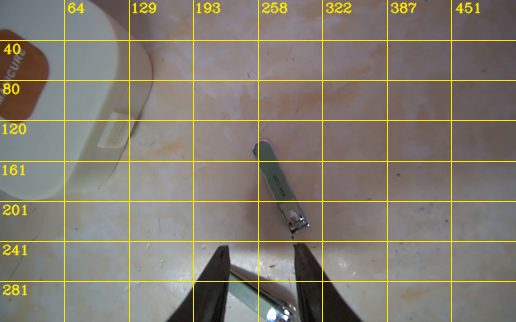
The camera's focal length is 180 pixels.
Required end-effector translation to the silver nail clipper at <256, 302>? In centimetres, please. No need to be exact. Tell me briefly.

0 centimeters to the left, 5 centimeters down and 1 centimeter forward to get there.

